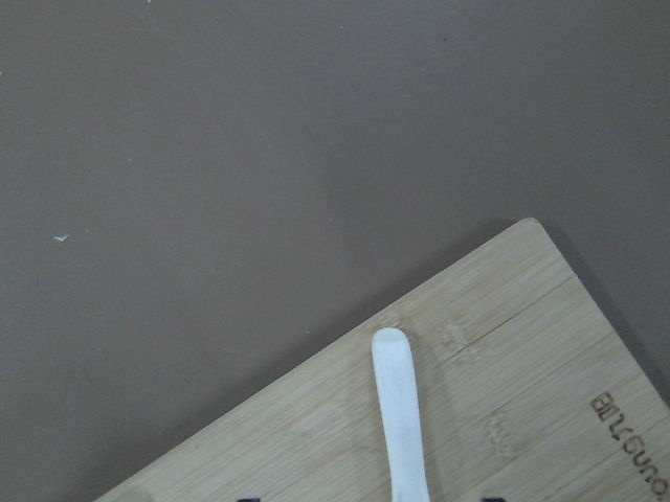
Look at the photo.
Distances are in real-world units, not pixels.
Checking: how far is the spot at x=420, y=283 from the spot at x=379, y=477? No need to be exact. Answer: 9 cm.
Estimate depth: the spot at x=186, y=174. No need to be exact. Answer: 25 cm.
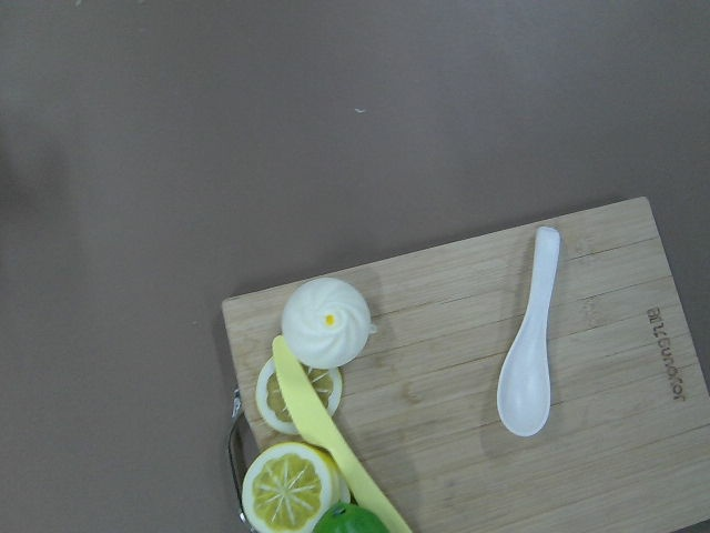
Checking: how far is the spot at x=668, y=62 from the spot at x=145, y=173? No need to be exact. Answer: 43 cm.
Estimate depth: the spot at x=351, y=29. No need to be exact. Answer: 41 cm.
